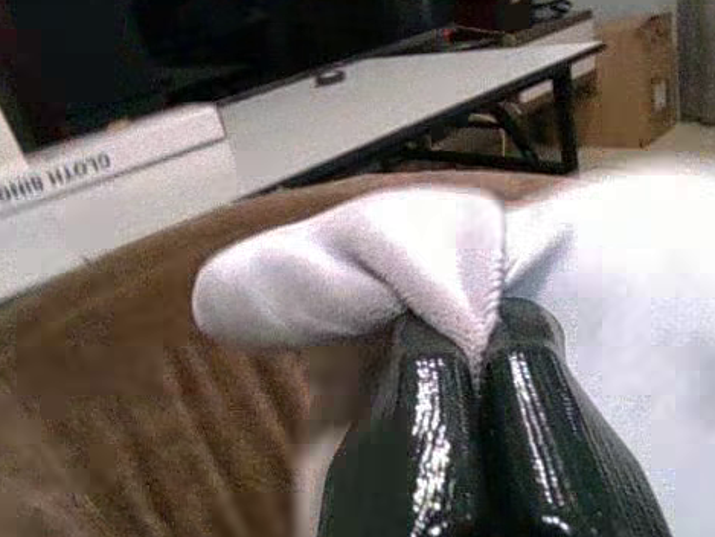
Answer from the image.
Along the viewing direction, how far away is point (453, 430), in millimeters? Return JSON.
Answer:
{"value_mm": 66}
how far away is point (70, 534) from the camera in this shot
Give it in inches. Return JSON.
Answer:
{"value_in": 19.2}
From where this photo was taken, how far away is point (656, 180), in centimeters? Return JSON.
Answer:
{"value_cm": 13.9}
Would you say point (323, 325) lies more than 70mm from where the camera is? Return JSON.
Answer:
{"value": true}
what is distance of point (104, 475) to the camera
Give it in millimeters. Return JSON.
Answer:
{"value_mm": 516}
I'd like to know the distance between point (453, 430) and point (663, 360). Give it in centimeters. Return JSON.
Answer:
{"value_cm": 6.3}
